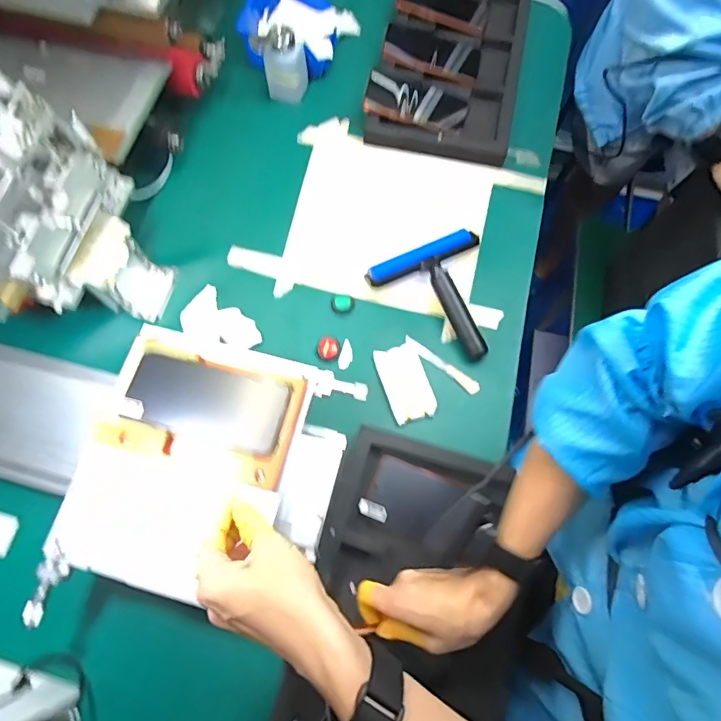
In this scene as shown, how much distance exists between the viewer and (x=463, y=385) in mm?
607

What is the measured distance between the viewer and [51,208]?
0.46m

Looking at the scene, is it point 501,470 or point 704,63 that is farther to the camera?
point 704,63

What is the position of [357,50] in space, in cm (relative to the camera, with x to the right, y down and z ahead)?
(-0.5, -52.2, 79.4)

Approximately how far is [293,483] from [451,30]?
746 mm

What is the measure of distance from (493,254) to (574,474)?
0.42m

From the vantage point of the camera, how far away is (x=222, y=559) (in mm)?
317

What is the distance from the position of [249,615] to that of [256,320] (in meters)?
0.40

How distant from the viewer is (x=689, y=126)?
535 mm

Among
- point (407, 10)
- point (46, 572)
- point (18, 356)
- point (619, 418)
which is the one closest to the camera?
point (619, 418)

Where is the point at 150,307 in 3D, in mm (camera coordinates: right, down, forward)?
(-278, -70, 626)

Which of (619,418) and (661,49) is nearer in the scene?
(619,418)

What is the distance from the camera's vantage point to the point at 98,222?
543 millimetres

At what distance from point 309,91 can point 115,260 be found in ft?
1.39

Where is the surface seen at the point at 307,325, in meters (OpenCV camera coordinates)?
(-0.071, -0.046, 0.627)

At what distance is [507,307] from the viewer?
25.31 inches

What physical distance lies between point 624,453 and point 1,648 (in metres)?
0.63

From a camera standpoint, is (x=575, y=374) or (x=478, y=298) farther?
(x=478, y=298)

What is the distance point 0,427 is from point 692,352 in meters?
0.63

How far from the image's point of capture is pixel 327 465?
0.50 metres

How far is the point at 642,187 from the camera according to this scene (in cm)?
139.0

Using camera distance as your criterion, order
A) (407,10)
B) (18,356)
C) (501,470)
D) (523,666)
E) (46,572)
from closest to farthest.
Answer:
1. (501,470)
2. (46,572)
3. (523,666)
4. (18,356)
5. (407,10)

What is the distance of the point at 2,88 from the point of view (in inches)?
19.81
